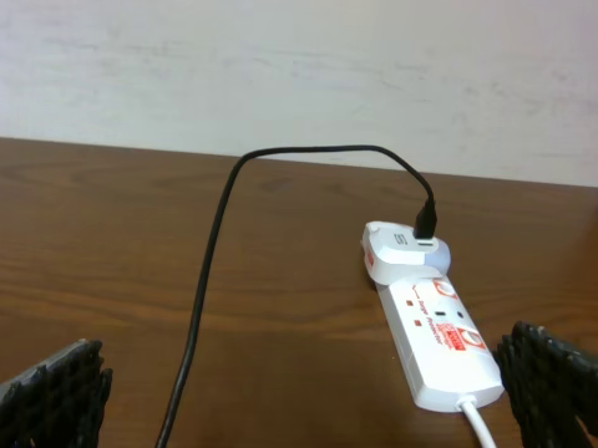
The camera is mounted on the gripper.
I want to know how far the spot at <319, 187> is from the camera.
(A) 55.3 centimetres
(B) 130.5 centimetres
(C) 84.9 centimetres
(D) 200.4 centimetres
(A)
How far apart are the spot at <269, 342> and the spot at <381, 275> in real space, point to point?
(A) 16.9 centimetres
(B) 25.8 centimetres
(C) 39.5 centimetres
(D) 11.0 centimetres
(D)
For this image, determine the depth of the spot at <278, 308>.
(A) 34.7 centimetres
(B) 64.9 centimetres
(A)
Is the distance from the camera to the spot at <381, 275> greater than the distance to the spot at <166, 123>?
(A) No
(B) Yes
(A)
what is distance of the spot at <99, 37> to the camera
(A) 51.9 centimetres
(B) 87.5 centimetres
(A)
What is the direct line distance between the spot at <319, 187> and the spot at <374, 176>?
(A) 5.8 centimetres
(B) 3.3 centimetres
(C) 10.1 centimetres
(C)
